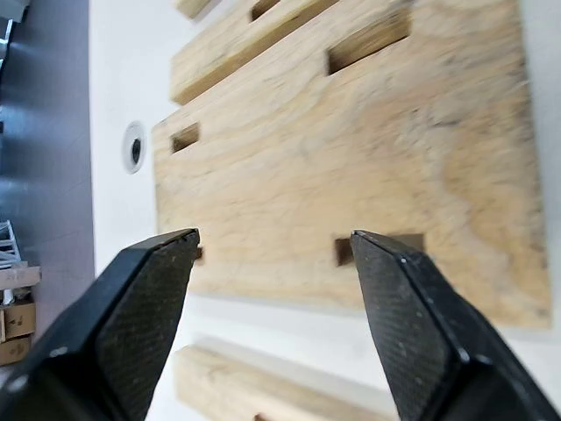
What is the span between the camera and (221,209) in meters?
0.17

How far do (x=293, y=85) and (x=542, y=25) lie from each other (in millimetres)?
96

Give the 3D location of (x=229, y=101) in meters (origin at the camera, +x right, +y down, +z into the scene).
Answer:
(-0.031, -0.076, 0.163)

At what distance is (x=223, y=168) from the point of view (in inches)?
6.56

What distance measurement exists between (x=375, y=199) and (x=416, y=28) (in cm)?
6.7

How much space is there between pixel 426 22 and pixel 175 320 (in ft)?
0.46

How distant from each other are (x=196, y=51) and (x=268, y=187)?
0.423 ft

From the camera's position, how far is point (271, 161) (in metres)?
0.14

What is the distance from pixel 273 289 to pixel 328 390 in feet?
0.21

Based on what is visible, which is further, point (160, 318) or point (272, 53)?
point (272, 53)

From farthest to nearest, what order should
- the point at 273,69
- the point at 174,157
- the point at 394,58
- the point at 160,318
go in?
1. the point at 174,157
2. the point at 273,69
3. the point at 394,58
4. the point at 160,318

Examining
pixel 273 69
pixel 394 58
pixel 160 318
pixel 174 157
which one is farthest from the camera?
pixel 174 157

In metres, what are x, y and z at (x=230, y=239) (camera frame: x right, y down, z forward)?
(-0.030, 0.009, 0.162)

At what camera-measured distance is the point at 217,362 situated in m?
0.19

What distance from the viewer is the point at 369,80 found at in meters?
0.11

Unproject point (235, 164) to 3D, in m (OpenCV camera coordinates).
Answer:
(-0.027, -0.036, 0.160)

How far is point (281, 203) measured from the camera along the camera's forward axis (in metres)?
0.14

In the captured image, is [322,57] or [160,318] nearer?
[160,318]

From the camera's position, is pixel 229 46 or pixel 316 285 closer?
pixel 316 285

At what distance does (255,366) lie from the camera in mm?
182

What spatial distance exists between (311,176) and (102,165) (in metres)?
0.35

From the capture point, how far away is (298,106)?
0.13m

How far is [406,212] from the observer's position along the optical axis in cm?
10.3
